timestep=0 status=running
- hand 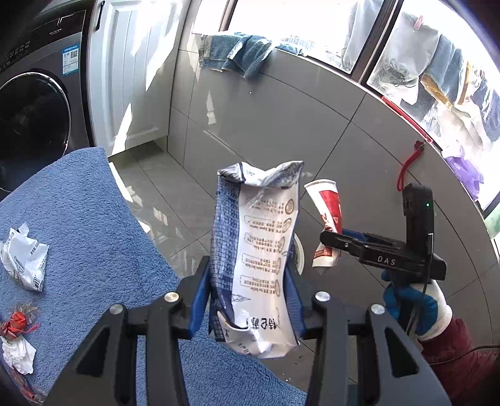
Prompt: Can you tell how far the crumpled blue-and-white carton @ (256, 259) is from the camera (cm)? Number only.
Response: 10.6

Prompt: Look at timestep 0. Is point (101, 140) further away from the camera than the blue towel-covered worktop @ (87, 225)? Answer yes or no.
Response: Yes

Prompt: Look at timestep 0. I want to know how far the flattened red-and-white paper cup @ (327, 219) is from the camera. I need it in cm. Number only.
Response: 23.2

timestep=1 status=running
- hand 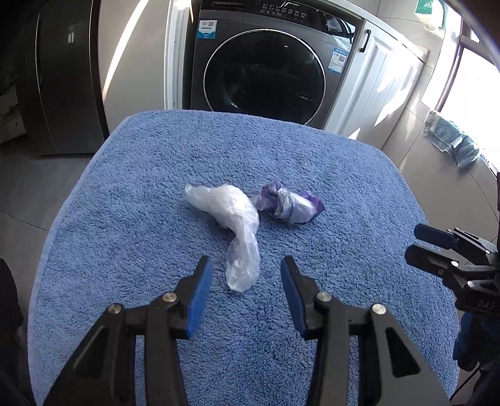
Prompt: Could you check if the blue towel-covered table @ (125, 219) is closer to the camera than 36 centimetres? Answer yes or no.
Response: Yes

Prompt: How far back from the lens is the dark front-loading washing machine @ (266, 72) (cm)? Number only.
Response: 57.8

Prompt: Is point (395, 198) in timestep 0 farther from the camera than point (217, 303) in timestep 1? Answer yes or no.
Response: Yes

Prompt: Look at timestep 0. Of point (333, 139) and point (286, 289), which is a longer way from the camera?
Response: point (333, 139)

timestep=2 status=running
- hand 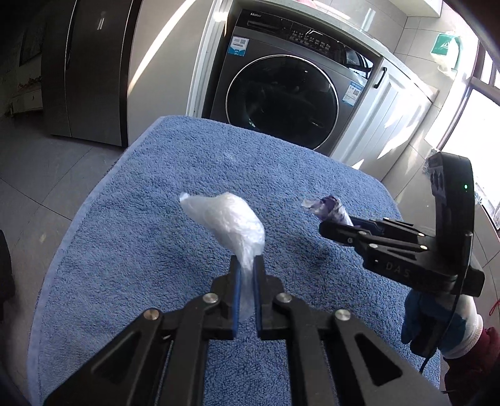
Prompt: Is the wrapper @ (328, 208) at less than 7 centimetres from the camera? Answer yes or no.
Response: No

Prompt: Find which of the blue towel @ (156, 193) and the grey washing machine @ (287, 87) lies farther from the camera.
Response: grey washing machine

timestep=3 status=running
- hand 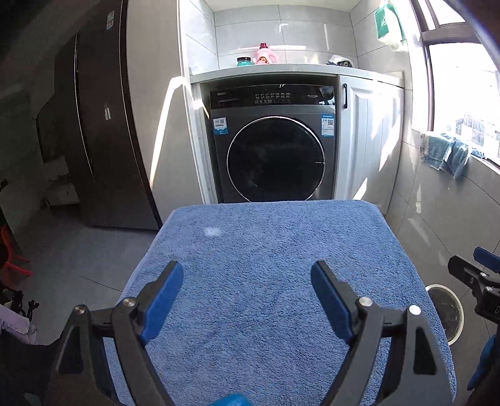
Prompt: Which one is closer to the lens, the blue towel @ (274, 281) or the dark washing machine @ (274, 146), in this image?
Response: blue towel

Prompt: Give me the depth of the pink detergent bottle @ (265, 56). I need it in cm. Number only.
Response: 103.7

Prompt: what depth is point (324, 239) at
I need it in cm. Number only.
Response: 38.9

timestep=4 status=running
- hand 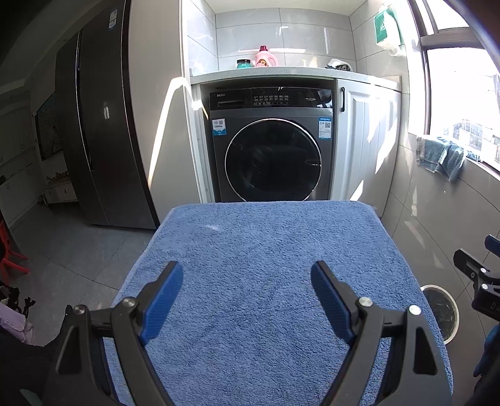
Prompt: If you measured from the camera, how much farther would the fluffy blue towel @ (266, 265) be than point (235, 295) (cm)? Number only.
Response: 5.5

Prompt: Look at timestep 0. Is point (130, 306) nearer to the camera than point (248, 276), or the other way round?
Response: point (248, 276)

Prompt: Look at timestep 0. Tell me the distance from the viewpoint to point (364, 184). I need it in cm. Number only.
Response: 40.7

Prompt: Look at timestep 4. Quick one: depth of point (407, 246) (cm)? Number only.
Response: 73.7

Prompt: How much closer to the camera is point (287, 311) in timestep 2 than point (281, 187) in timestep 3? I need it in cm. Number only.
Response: 88.3

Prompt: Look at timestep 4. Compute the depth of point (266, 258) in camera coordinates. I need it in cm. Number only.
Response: 36.5

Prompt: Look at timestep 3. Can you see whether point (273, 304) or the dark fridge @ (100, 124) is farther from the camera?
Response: dark fridge @ (100, 124)

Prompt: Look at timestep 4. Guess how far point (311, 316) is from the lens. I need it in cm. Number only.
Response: 24.7

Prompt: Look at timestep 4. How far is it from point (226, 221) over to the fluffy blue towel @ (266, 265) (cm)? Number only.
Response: 17.7

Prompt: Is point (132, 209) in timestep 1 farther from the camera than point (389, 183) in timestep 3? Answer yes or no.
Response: No

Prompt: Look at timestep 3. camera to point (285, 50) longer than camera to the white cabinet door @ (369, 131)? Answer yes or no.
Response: Yes

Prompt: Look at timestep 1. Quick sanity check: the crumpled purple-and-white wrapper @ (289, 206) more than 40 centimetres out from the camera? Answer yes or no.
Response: No

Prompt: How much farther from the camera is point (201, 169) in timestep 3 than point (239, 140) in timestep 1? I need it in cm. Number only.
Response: 68.5

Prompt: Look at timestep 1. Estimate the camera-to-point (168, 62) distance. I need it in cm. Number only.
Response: 50.5

